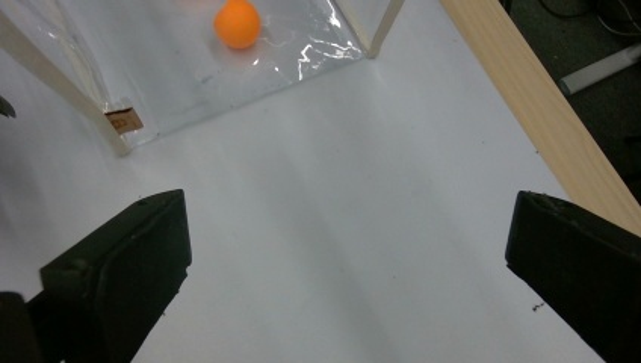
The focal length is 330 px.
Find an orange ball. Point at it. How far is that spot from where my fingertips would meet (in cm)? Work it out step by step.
Where the fingertips would meet: at (345, 200), depth ≈ 11.2 cm
Orange ball: at (236, 20), depth ≈ 27.0 cm
Forward = object depth − fingertip depth = 27.0 − 11.2 = 15.8 cm
Right of the fingertips ≈ -7.8 cm
Down from the fingertips ≈ -13.9 cm
Total distance = √(forward² + right² + down²) = √(15.8² + (-7.8)² + (-13.9)²) = 22.4 cm
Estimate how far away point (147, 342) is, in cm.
23.3
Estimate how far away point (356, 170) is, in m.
0.292
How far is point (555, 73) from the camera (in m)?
1.192
